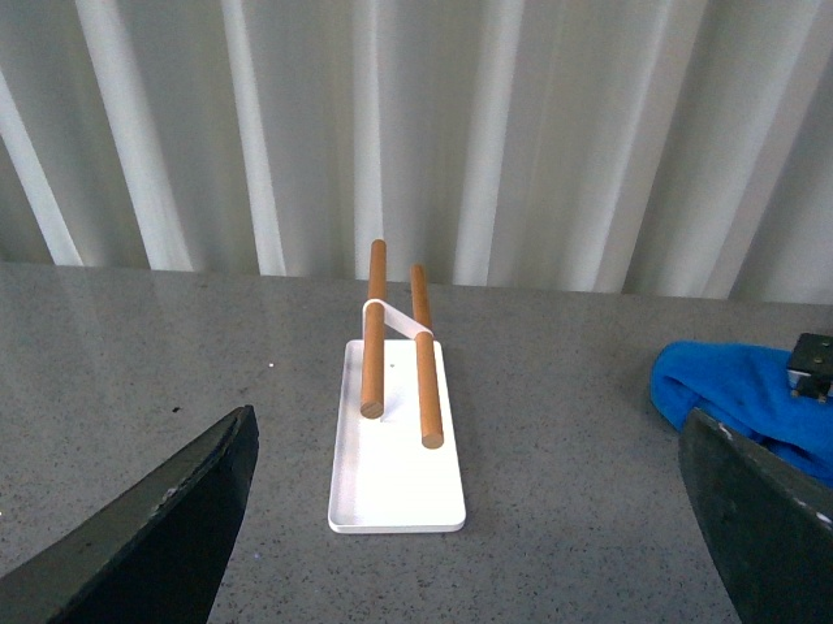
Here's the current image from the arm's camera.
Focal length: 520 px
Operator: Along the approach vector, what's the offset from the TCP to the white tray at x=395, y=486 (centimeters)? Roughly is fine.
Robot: 22
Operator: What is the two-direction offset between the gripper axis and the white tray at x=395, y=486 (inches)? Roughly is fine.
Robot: left 1; down 10
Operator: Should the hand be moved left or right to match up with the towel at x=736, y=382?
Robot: right
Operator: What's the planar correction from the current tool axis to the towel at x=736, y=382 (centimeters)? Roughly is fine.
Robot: right 27; down 20
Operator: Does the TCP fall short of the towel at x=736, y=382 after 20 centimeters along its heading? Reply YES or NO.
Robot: YES
